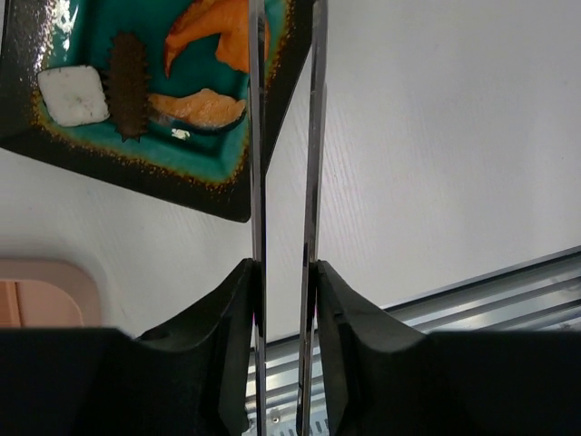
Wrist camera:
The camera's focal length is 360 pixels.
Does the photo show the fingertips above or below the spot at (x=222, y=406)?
The fingertips appear above the spot at (x=222, y=406) in the photo.
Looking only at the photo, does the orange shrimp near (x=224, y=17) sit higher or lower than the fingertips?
The orange shrimp near (x=224, y=17) is higher in the photo.
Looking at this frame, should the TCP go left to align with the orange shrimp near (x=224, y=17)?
Yes.
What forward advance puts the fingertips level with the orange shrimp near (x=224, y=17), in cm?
Roughly 18.2 cm ahead of the tips.
